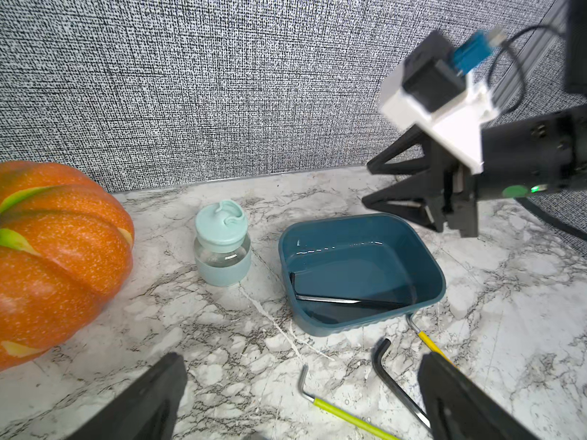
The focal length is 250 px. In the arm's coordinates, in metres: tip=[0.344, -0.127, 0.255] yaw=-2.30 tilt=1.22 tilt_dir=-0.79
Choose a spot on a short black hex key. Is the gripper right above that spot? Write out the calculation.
Short black hex key: pixel (383, 344)
Where the gripper would land: (258, 430)
Gap right in the picture: about 0.167 m
Gap up in the picture: about 0.092 m
Picture right, in the arm's axes = (cos(yaw), sin(yaw)) = (cos(-2.30), sin(-2.30)) = (-0.666, -0.746)
Picture up, in the arm's axes = (-sin(yaw), cos(yaw)) = (0.746, -0.666)
Move = gap right * picture right + gap up * picture up = 0.167 * (-0.666, -0.746) + 0.092 * (0.746, -0.666) = (-0.043, -0.186) m
Target = tip + move = (0.344, -0.127) + (-0.043, -0.186) = (0.301, -0.313) m
Distance to move = sqrt((-0.043)^2 + (-0.186)^2) = 0.191 m
Lined up (within 0.02 m)? 0.191 >= 0.02, so no
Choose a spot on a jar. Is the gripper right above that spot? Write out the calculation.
Jar: pixel (222, 242)
Where the gripper would land: (258, 430)
Gap right in the picture: about -0.066 m
Gap up in the picture: about 0.161 m
Picture right, in the arm's axes = (cos(yaw), sin(yaw)) = (cos(-2.30), sin(-2.30)) = (-0.666, -0.746)
Picture up, in the arm's axes = (-sin(yaw), cos(yaw)) = (0.746, -0.666)
Move = gap right * picture right + gap up * picture up = -0.066 * (-0.666, -0.746) + 0.161 * (0.746, -0.666) = (0.164, -0.058) m
Target = tip + move = (0.344, -0.127) + (0.164, -0.058) = (0.508, -0.185) m
Distance to move = sqrt(0.164^2 + (-0.058)^2) = 0.174 m
Lined up (within 0.02 m)? 0.174 >= 0.02, so no
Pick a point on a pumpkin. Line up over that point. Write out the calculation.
Pumpkin: pixel (29, 281)
Where the gripper would land: (258, 430)
Gap right in the picture: about -0.218 m
Gap up in the picture: about 0.084 m
Picture right, in the arm's axes = (cos(yaw), sin(yaw)) = (cos(-2.30), sin(-2.30)) = (-0.666, -0.746)
Picture up, in the arm's axes = (-sin(yaw), cos(yaw)) = (0.746, -0.666)
Move = gap right * picture right + gap up * picture up = -0.218 * (-0.666, -0.746) + 0.084 * (0.746, -0.666) = (0.208, 0.107) m
Target = tip + move = (0.344, -0.127) + (0.208, 0.107) = (0.552, -0.020) m
Distance to move = sqrt(0.208^2 + 0.107^2) = 0.234 m
Lined up to begin with (within 0.02 m)? 0.234 >= 0.02, so no
